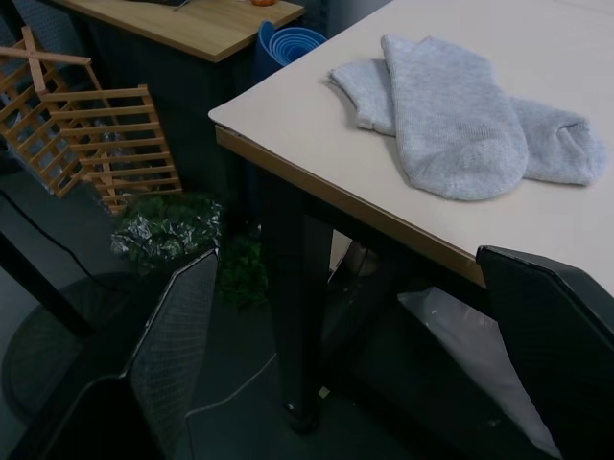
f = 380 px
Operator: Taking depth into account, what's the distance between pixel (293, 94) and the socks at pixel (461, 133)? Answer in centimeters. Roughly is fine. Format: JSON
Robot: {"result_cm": 13}
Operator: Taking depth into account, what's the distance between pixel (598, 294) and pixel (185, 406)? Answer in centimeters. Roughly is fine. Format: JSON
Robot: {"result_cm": 8}
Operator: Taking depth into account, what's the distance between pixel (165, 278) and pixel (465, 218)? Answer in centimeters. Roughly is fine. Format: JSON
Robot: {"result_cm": 17}
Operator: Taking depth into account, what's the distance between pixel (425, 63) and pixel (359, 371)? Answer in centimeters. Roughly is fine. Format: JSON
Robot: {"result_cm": 75}
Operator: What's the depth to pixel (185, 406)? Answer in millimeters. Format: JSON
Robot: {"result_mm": 75}
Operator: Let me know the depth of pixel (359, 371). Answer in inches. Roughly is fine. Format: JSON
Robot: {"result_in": 35}
